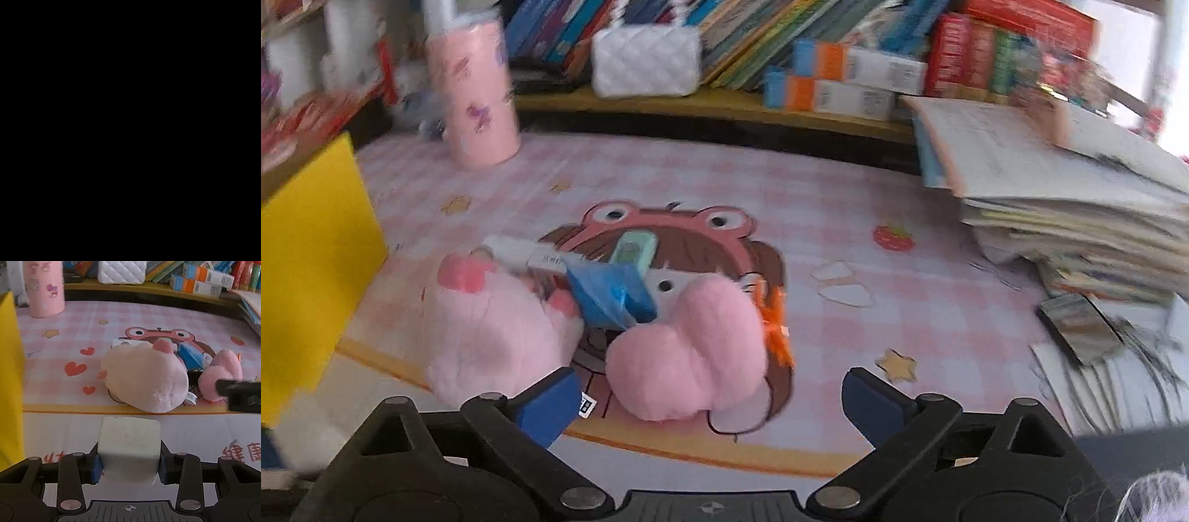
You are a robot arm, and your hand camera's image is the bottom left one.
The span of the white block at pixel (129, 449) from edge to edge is 3.6 cm.
